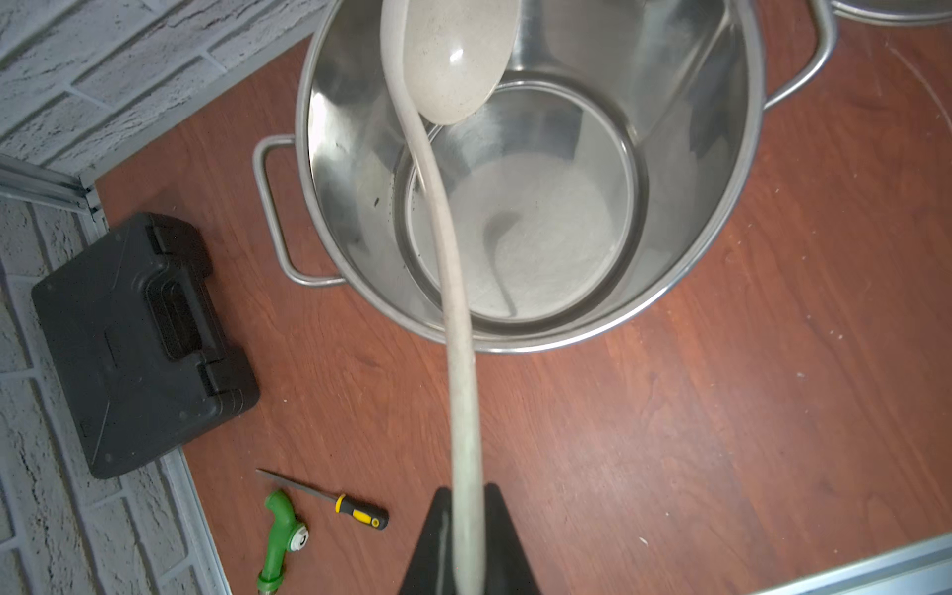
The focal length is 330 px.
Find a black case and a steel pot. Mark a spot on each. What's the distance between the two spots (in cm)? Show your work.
Black case: pixel (156, 379), depth ≈ 34.4 cm
Steel pot: pixel (596, 168), depth ≈ 33.0 cm
Gap in the image plane ≈ 49.0 cm
Depth gap = 34.4 − 33.0 = 1.4 cm
Total distance = √(gap in the image plane² + depth gap²) = √(49.0² + 1.4²) = 49.0 cm
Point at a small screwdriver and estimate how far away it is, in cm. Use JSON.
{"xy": [372, 515], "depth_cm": 35.7}
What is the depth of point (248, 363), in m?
0.390
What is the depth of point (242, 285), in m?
0.404
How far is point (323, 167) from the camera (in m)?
0.222
